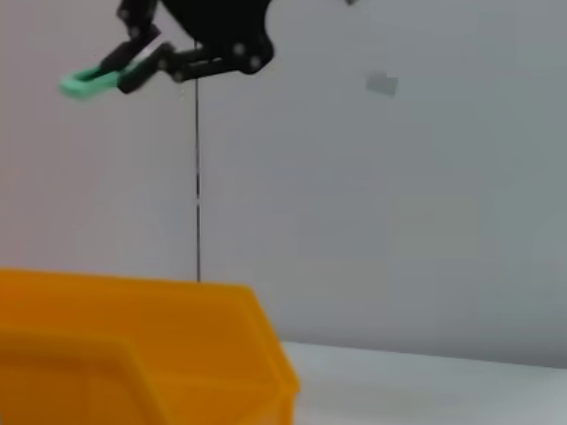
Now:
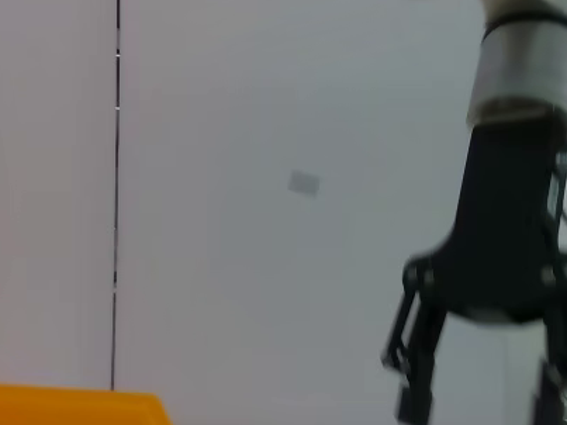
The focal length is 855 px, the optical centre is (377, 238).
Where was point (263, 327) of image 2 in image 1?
[342, 229]
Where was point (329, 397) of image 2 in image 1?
[408, 298]
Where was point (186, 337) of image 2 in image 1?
[267, 238]
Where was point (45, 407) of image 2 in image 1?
[143, 298]
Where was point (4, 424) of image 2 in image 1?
[106, 313]
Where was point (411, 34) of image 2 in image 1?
out of view
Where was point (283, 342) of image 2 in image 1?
[362, 244]
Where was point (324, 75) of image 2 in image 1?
out of view
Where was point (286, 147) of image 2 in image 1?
[363, 47]
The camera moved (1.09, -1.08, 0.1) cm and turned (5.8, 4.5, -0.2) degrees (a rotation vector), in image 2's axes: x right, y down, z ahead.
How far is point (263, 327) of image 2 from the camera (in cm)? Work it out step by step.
Same point in image 1: (342, 229)
Lens distortion: small
Corrected for the turn = (342, 229) rotated by (-5.8, -4.5, 0.2) degrees = (274, 316)
Parallax in x = 274 - 263 = 11 px
Pixels from centre = 274 - 377 = -103 px
Depth = (focal length × move right - pixels from centre × move ahead) / parallax = (855 × 1.09 - (-103) × 0.1) / 11 = (931.95 - (-10.3)) / 11 = 942.25 / 11 = 85.7 cm
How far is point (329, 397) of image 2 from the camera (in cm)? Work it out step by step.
Same point in image 1: (408, 298)
Lens distortion: small
Corrected for the turn = (408, 298) rotated by (-5.8, -4.5, 0.2) degrees = (340, 386)
Parallax in x = 340 - 329 = 11 px
Pixels from centre = 340 - 377 = -37 px
Depth = (focal length × move right - pixels from centre × move ahead) / parallax = (855 × 1.09 - (-37) × 0.1) / 11 = (931.95 - (-3.7)) / 11 = 935.65 / 11 = 85.1 cm
